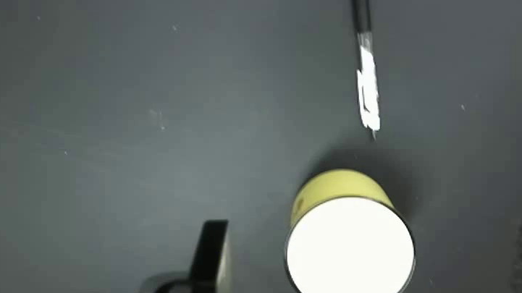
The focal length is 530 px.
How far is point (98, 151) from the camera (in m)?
0.468
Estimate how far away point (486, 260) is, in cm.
48.3
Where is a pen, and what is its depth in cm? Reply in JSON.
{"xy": [368, 92], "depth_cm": 43.5}
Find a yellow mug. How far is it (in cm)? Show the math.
Pixel: (348, 241)
Edges: (285, 261), (405, 223)
Size in the image = sqrt((405 - 285)**2 + (261 - 223)**2) = 126 px
Actual size ~ 9.2 cm
Depth = focal length * actual size / size in the image = 530 * 9.2 / 126 = 38.7 cm
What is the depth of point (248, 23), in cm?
42.9
